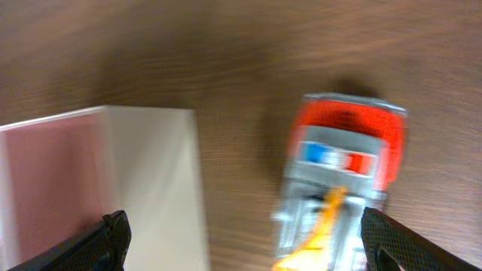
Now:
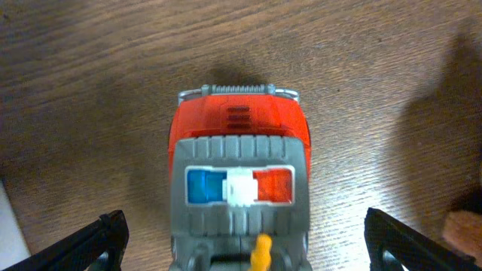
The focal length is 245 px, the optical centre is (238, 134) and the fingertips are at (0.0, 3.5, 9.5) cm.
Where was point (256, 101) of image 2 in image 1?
[363, 110]
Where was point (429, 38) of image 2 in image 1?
out of view
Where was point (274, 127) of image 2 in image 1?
[371, 130]
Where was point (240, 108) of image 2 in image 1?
[350, 113]
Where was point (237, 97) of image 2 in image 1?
[350, 106]
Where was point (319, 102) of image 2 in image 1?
[429, 119]
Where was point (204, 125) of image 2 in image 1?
[320, 119]
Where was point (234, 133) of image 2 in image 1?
[340, 128]
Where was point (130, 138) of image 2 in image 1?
[270, 118]
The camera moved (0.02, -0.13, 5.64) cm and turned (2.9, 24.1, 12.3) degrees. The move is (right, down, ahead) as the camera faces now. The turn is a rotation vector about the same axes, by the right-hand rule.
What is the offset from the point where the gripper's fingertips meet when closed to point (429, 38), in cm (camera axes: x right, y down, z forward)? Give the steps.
In image 1: out of view, so can't triangulate
Estimated depth ≈ 13.4 cm
Right of the camera ≈ 10.6 cm
Down from the camera ≈ -5.4 cm
Offset = (right, down, depth) - fingertips = (10.6, -5.4, 13.4) - (0.0, 3.5, 9.5) = (10.6, -8.9, 3.9) cm
Between the fingers? no
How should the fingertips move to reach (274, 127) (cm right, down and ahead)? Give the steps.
In image 1: (371, 130)
Lens distortion: small, but the parallax is too slight for a reliable depth
Estimated depth ≈ 8.2 cm
Right of the camera = (x - centre x) × depth / focal length = (274 - 238) × 8.2 / 245 = 1.2 cm
Down from the camera = (y - centre y) × depth / focal length = (127 - 134) × 8.2 / 245 = -0.2 cm
Offset = (right, down, depth) - fingertips = (1.2, -0.2, 8.2) - (0.0, 3.5, 9.5) = (1.2, -3.7, -1.3) cm
Between the fingers? no
